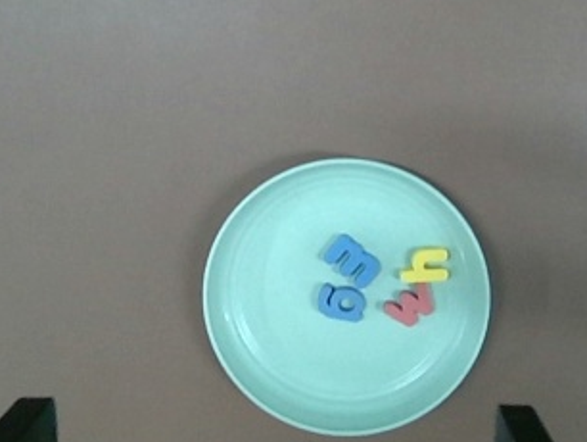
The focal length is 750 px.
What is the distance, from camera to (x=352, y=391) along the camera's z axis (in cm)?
55.7

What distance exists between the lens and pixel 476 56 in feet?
1.656

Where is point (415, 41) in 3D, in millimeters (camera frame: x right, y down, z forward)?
(85, -125, 506)

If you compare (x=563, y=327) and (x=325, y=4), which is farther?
(x=563, y=327)

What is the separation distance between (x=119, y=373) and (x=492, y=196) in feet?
1.000

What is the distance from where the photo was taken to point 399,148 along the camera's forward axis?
523 mm

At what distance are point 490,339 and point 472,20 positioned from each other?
23.0cm

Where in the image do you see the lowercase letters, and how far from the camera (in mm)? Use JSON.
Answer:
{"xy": [413, 304], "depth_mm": 535}

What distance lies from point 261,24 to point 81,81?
5.31 inches

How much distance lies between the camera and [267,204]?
0.528 metres

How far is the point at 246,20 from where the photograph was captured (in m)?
0.510

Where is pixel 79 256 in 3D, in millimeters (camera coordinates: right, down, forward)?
(-156, 25, 555)

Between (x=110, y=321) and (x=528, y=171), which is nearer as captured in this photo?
(x=528, y=171)

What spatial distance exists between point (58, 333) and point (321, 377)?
0.198 m

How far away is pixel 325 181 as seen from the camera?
0.523 metres

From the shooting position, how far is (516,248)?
532 millimetres

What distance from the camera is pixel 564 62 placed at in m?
0.501

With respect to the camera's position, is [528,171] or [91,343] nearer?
[528,171]
